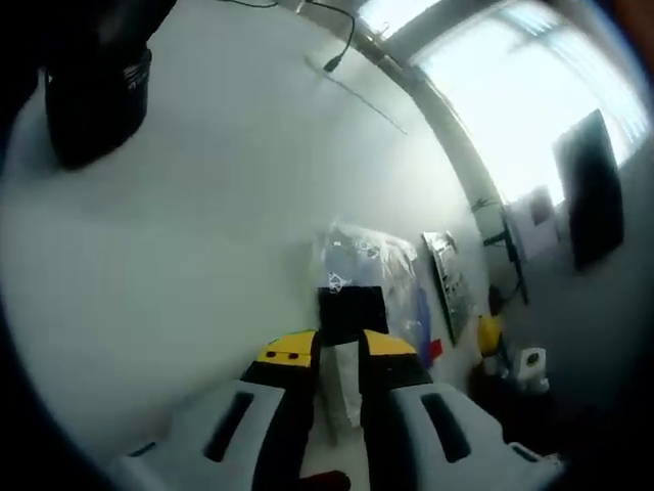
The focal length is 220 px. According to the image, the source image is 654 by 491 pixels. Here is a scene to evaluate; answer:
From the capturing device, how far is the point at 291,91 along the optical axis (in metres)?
0.220

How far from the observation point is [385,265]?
0.589 ft

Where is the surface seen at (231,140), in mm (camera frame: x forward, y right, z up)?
(136, -75, 72)

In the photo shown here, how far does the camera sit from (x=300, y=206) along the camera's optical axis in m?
0.156

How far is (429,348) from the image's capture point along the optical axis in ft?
0.601

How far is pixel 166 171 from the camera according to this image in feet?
0.314

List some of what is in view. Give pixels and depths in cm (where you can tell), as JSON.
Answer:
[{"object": "clear packet", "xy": [370, 269]}, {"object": "bench", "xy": [185, 257], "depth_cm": 9.0}]

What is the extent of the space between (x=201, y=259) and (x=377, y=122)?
0.382 m

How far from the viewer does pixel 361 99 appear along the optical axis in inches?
14.63

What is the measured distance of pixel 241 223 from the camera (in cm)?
12.0

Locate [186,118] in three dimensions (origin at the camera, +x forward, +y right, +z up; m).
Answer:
(0.115, -0.109, 0.089)

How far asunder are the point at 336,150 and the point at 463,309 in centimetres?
28.4

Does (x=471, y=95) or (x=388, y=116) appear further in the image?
(x=471, y=95)

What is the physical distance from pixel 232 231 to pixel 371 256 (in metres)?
0.108

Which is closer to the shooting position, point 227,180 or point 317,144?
point 227,180

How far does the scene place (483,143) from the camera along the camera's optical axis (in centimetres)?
104.5

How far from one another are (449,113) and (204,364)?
1738mm

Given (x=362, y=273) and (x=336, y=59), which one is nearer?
(x=362, y=273)
